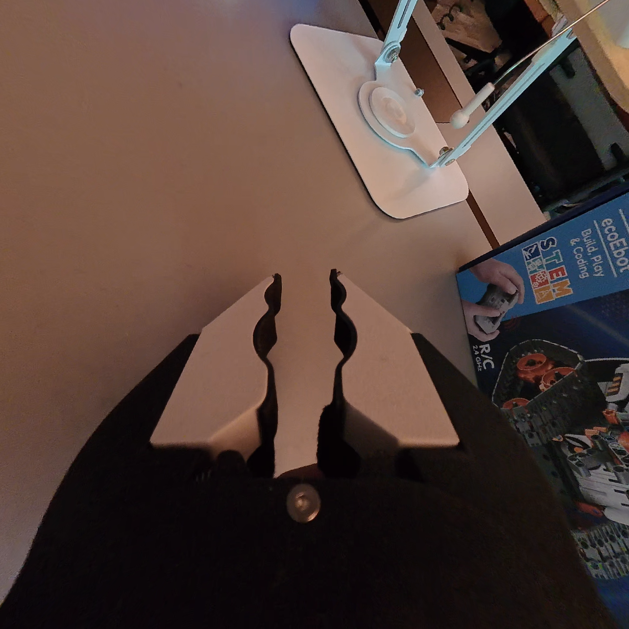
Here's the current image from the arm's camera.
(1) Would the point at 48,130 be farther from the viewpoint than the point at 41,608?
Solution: yes
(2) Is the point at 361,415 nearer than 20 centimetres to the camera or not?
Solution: yes
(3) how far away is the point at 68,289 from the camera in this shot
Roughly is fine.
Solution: approx. 14 centimetres
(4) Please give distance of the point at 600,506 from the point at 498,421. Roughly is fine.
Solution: approx. 20 centimetres
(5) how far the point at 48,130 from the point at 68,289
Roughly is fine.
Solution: approx. 10 centimetres
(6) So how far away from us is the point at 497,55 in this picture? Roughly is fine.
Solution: approx. 201 centimetres
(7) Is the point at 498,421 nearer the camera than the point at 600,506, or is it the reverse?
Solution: the point at 498,421
